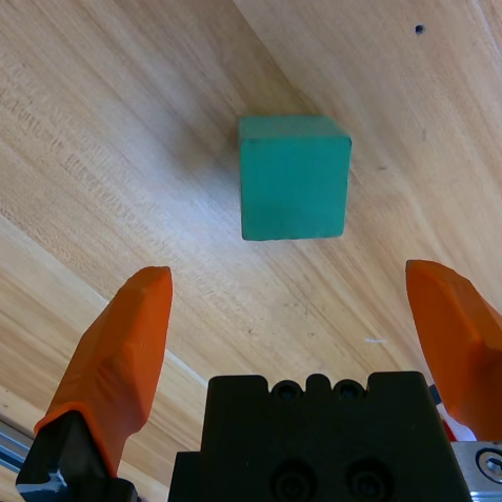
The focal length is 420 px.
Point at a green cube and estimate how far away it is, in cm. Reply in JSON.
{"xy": [294, 175], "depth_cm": 15.2}
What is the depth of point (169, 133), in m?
0.180
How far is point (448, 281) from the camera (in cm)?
11.5
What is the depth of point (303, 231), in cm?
16.3
